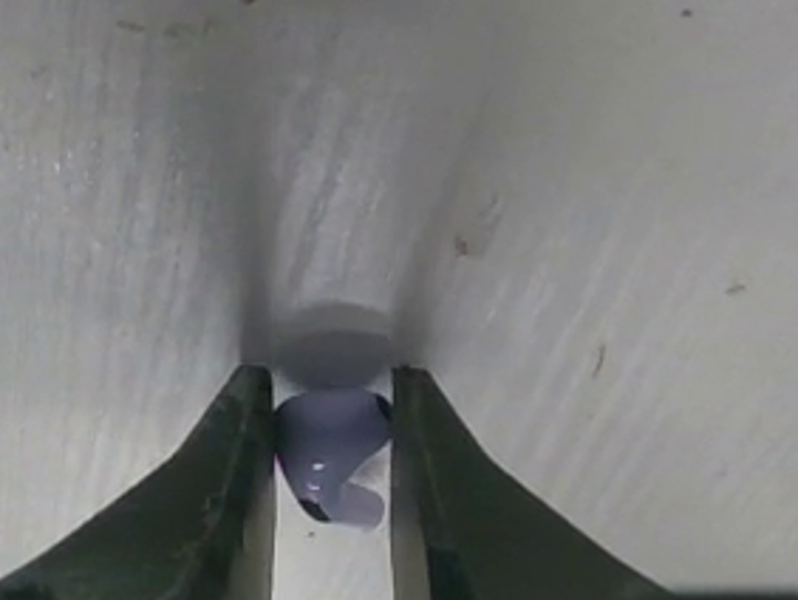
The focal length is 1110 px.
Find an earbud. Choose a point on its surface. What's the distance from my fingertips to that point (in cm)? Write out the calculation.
Where the fingertips would meet: pixel (335, 387), depth ≈ 14.9 cm
Earbud: pixel (326, 431), depth ≈ 14.7 cm
Forward = object depth − fingertip depth = 14.7 − 14.9 = -0.2 cm
Right of the fingertips ≈ -0.1 cm
Down from the fingertips ≈ 0.6 cm
Distance = √(forward² + right² + down²) = √((-0.2)² + (-0.1)² + 0.6²) = 0.6 cm
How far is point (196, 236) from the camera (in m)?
0.135
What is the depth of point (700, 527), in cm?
18.4
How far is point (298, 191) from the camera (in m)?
0.130
